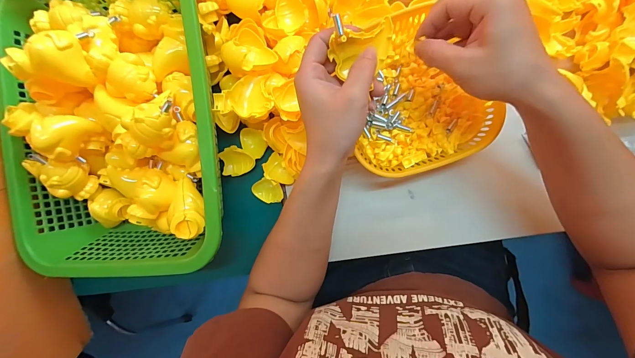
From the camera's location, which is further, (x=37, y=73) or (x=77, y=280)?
(x=77, y=280)

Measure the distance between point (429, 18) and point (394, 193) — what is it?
0.678ft

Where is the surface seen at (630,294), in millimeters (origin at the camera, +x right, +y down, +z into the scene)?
(271, 100, 247)

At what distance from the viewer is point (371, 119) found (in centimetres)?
32.6

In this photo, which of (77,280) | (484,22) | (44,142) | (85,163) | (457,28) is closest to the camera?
(484,22)

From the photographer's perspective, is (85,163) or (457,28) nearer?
(457,28)

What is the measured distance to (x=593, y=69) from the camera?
31.9cm

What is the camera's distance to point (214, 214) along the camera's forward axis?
12.08 inches

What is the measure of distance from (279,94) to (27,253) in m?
0.359

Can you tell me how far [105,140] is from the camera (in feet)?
1.190

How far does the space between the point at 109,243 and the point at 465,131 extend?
18.49 inches

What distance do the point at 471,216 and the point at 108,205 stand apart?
0.477 meters

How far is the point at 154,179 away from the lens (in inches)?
13.24

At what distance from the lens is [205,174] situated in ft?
0.995

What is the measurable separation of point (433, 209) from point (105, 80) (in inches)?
16.59

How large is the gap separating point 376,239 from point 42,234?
42.7 centimetres

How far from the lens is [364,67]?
247 mm

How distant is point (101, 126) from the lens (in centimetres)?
34.6

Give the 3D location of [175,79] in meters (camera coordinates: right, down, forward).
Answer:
(-0.164, -0.116, 0.332)

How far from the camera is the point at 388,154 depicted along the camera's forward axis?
1.072ft

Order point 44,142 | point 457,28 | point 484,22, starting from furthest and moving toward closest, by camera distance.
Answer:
point 44,142
point 457,28
point 484,22

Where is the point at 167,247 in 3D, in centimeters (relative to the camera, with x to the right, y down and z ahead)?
(-18.6, 8.5, 35.5)

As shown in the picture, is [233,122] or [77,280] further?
[77,280]
